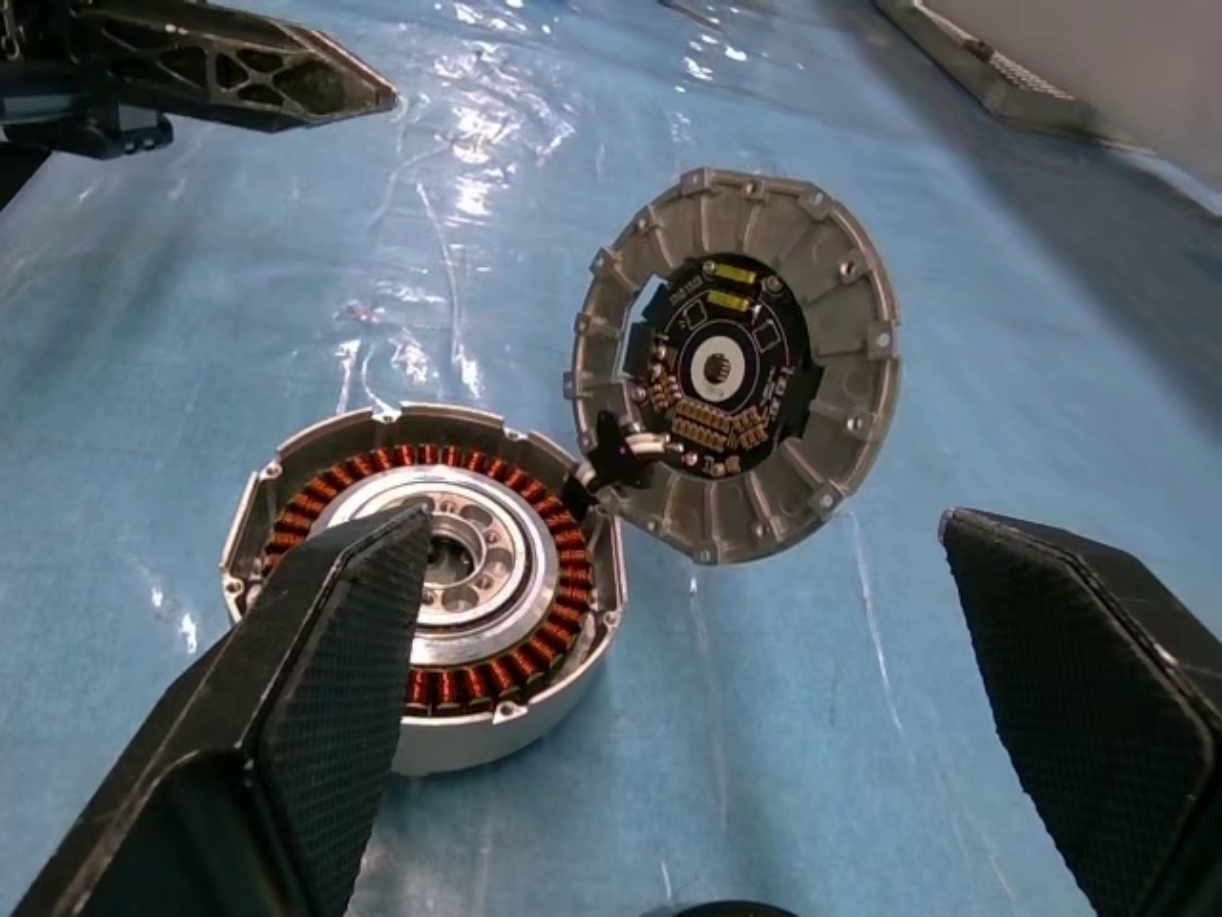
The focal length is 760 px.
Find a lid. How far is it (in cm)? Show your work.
Pixel: (732, 383)
Opposite edges: (698, 560), (771, 179)
Size in the image = √((771 − 698)² + (560 − 179)²) = 388 px
True size ≈ 8.8 cm
Depth = focal length × true size ÷ size in the image = 760 × 8.8 ÷ 388 = 17.2 cm
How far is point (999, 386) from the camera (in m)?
0.376
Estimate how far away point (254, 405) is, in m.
0.245
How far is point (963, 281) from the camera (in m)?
0.451
